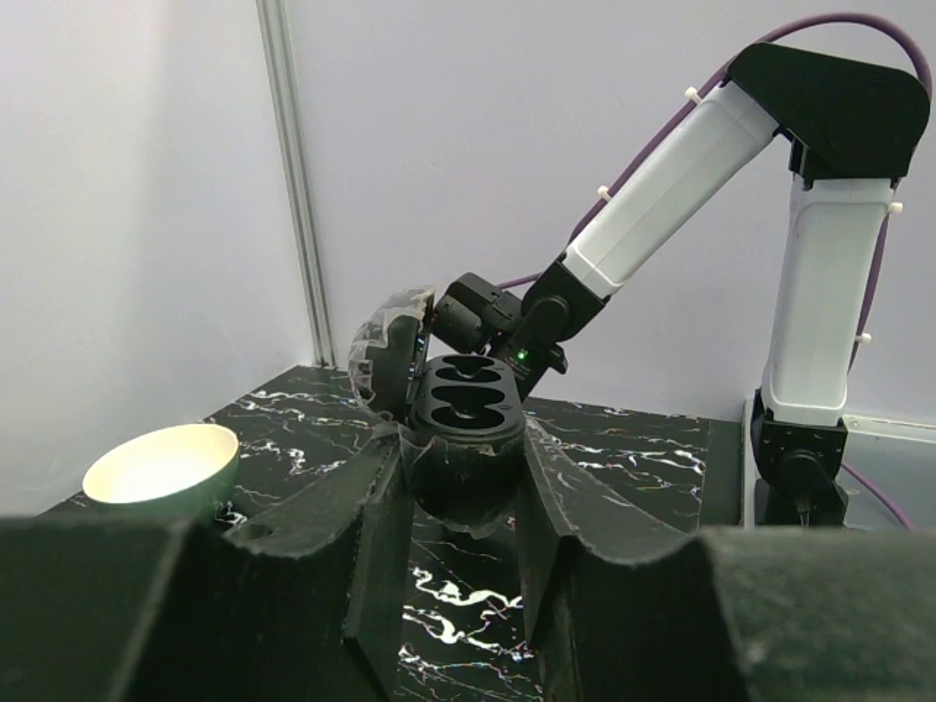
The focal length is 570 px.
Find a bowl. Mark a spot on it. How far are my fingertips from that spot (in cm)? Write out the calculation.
Where the fingertips would meet: pixel (462, 430), depth ≈ 14.9 cm
Bowl: pixel (177, 471), depth ≈ 65.4 cm
Forward = object depth - fingertip depth = 65.4 - 14.9 = 50.5 cm
Right of the fingertips ≈ -33.6 cm
Down from the fingertips ≈ 11.4 cm
Distance = sqrt(forward^2 + right^2 + down^2) = sqrt(50.5^2 + (-33.6)^2 + 11.4^2) = 61.7 cm
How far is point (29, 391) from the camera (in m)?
0.640
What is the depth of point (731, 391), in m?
0.816
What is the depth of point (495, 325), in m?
0.523
